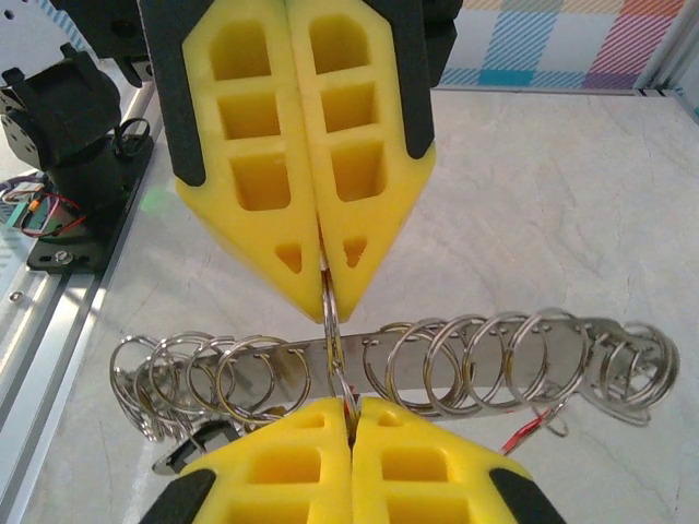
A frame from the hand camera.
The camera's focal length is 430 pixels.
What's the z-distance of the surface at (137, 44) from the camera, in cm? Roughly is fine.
11 cm
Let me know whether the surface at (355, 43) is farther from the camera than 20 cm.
no
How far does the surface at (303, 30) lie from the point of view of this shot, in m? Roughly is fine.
0.08 m
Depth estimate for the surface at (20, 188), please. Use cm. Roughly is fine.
42 cm
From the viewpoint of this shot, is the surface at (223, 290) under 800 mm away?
yes
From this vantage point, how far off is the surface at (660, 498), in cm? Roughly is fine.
30 cm
